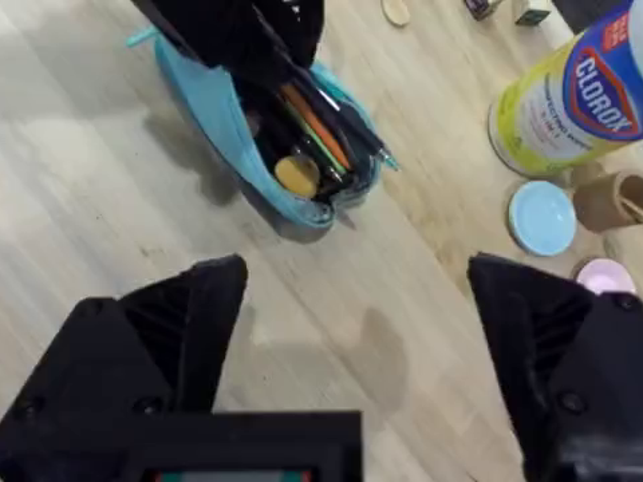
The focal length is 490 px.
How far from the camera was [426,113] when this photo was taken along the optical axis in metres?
0.499

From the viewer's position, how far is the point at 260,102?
42.3 centimetres

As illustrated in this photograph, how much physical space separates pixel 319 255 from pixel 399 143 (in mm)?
141

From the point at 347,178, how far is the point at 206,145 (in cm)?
12.9

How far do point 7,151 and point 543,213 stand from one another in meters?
0.494

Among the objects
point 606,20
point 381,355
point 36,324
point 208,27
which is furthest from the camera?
point 381,355

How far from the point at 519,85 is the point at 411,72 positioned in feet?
0.353

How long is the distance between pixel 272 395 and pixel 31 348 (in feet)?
0.627

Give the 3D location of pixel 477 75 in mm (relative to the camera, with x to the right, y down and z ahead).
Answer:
(169, -180, 519)

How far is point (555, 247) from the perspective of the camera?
0.496 meters

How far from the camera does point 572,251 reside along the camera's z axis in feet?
1.700

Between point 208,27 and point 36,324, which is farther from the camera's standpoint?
point 36,324

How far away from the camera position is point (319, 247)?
1.494 feet

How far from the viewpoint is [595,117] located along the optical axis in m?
0.382

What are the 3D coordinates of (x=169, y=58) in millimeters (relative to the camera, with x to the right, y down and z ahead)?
(-125, -152, 413)

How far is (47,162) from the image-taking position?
1.355 feet

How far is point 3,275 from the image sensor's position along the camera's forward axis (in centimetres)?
39.6

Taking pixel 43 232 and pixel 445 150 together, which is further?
pixel 445 150

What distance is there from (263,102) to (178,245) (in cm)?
14.2

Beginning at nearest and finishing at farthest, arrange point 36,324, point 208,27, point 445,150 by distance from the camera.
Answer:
point 208,27 → point 36,324 → point 445,150

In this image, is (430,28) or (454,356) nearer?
(454,356)

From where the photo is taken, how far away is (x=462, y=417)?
46.5 cm

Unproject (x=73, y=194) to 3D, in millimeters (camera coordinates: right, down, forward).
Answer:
(-202, -38, 414)
